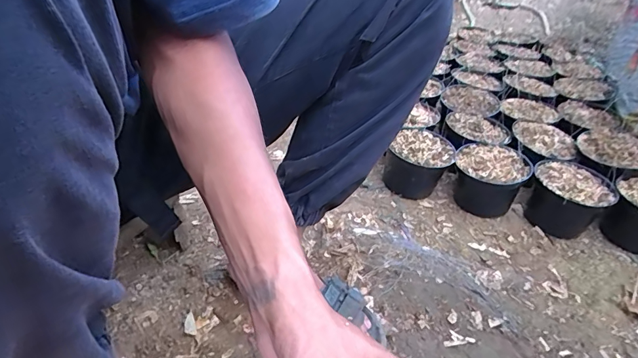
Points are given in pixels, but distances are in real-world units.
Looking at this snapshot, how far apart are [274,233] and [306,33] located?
0.785 ft

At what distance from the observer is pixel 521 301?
2.198ft

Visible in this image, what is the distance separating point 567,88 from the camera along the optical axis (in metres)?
1.125

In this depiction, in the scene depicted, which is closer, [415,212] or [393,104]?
[393,104]

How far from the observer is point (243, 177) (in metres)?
0.306

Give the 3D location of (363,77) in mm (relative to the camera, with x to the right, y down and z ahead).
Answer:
(49, -113, 442)

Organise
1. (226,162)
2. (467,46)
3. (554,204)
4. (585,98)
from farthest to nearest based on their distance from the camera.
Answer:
(467,46) > (585,98) > (554,204) > (226,162)

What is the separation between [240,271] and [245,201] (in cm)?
5.1

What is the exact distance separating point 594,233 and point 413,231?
37.4cm

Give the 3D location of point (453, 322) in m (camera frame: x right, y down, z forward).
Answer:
(0.213, 0.228, 0.632)

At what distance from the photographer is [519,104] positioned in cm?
104.6

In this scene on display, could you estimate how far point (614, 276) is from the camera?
714 millimetres

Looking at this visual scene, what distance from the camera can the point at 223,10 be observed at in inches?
12.63

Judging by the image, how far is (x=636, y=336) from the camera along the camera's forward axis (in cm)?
62.5

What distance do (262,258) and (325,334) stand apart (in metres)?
0.069

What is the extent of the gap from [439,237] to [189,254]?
0.466 m

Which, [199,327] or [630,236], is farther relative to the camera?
[630,236]

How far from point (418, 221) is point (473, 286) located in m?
0.171

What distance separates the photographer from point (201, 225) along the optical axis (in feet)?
2.424

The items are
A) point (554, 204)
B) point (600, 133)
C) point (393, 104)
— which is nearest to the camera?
point (393, 104)

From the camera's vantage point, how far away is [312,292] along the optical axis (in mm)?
266

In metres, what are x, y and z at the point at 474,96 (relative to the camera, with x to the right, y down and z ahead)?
(0.403, -0.213, 1.031)

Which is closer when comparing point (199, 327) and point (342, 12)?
point (342, 12)
